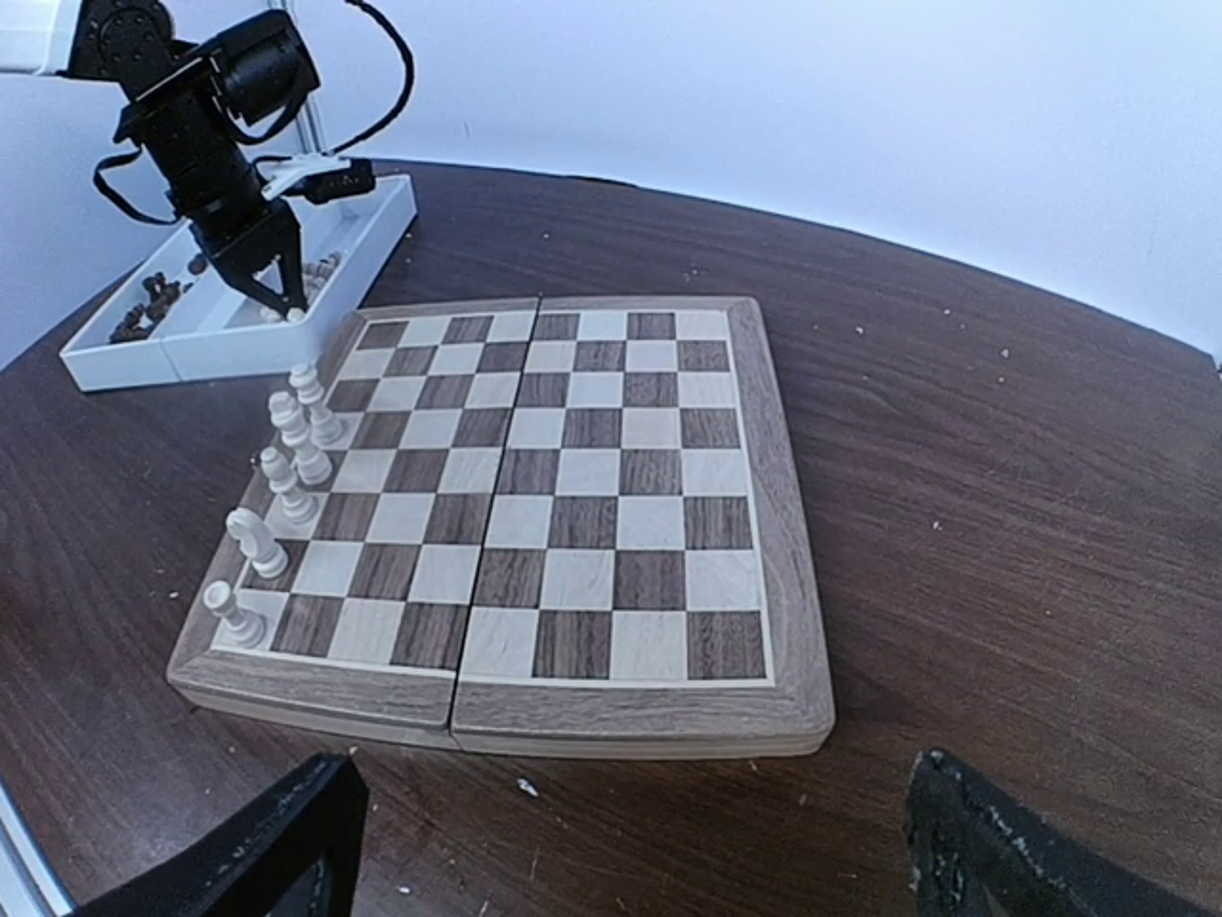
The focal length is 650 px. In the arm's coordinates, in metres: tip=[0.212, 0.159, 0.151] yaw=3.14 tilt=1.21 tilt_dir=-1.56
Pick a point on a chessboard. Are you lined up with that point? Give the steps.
Chessboard: at (554, 554)
Where the gripper would land if lowered straight down: (648, 900)
Offset right in the image ≈ -0.035 m
Offset up in the image ≈ 0.139 m
Image right, in the arm's axes = (cos(yaw), sin(yaw)) = (cos(3.14), sin(3.14)) = (-1.000, 0.002)
Image up, in the arm's axes = (-sin(yaw), cos(yaw)) = (-0.002, -1.000)
Move = offset right × image right + offset up × image up = -0.035 × (-1.000, 0.002) + 0.139 × (-0.002, -1.000) = (0.035, -0.139) m
Goal = tip + move = (0.212, 0.159) + (0.035, -0.139) = (0.247, 0.020) m
Distance to move = √(0.035² + (-0.139)²) = 0.143 m
Lined up (within 0.02 m)? 0.143 ≥ 0.02, so no
